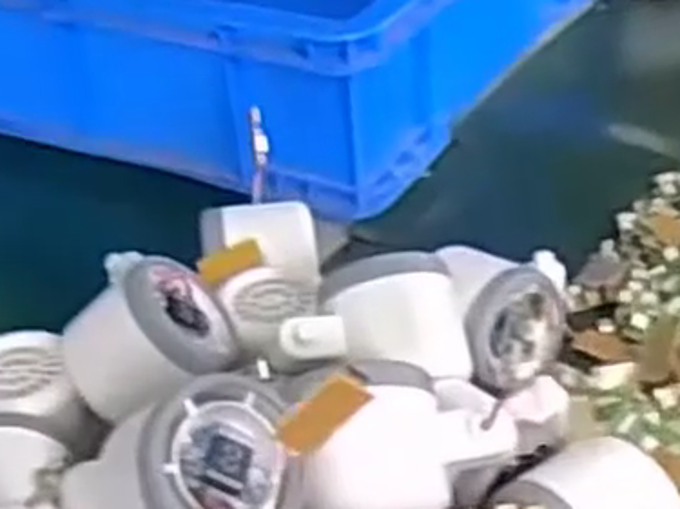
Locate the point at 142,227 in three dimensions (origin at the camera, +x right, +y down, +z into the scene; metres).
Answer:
(-0.145, -0.020, 0.910)

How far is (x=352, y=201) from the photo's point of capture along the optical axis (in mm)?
683

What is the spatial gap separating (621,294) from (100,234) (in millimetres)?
438

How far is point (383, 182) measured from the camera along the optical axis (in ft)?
2.26

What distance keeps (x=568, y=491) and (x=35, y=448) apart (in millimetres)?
203

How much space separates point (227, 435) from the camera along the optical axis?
406 mm

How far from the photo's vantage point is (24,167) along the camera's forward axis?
87.1 centimetres

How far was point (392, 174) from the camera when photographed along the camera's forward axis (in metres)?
0.69

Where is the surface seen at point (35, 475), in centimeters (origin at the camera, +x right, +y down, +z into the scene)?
(-11.5, 8.3, 46.7)

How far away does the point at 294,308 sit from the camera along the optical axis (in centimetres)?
55.4

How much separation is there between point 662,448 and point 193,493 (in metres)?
0.21

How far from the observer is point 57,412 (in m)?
0.51

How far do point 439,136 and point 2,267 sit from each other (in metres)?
0.36

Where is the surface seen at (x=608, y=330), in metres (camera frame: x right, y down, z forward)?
(0.128, 0.036, 0.592)

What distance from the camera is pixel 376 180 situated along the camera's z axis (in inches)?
26.90

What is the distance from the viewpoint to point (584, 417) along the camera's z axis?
0.54 m
